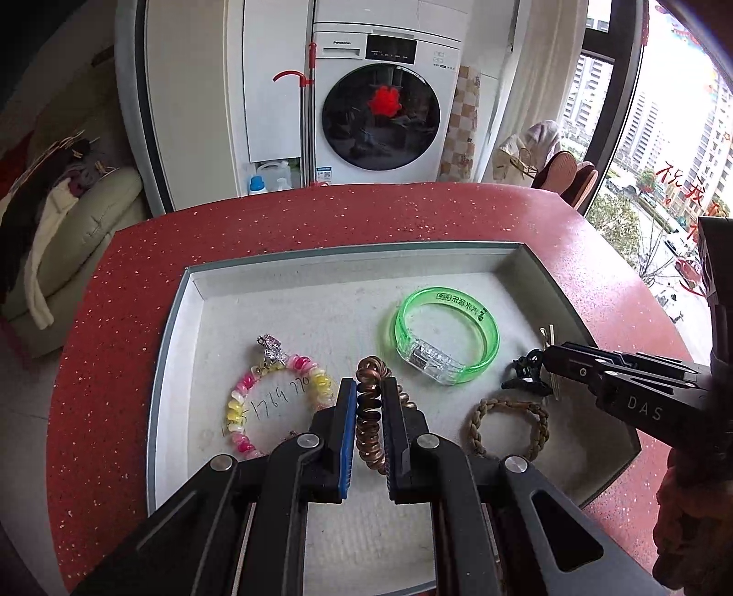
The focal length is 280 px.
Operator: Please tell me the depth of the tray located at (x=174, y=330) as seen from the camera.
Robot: That's 151 millimetres.
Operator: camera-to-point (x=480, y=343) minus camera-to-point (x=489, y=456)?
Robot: It's 54 millimetres farther away.
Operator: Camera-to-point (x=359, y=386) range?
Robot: I'd say 123 millimetres.
